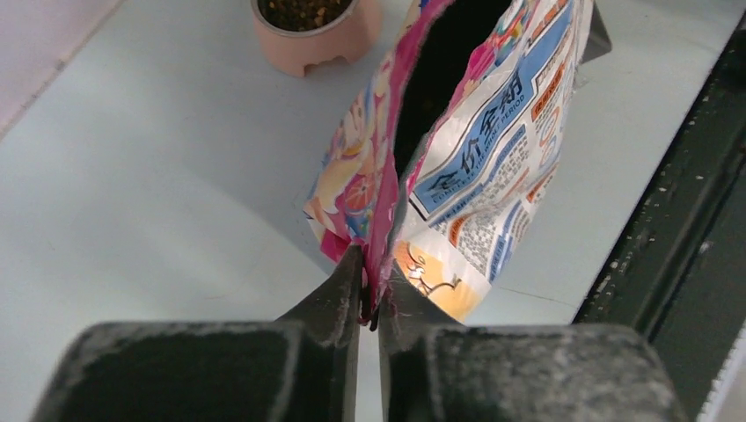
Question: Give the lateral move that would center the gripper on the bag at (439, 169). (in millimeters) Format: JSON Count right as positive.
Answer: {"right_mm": 30}

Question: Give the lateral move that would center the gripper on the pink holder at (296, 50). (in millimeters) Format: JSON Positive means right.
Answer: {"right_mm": -87}

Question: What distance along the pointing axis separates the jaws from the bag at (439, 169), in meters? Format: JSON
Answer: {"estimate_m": 0.038}

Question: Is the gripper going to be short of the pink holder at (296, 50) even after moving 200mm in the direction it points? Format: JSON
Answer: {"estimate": true}

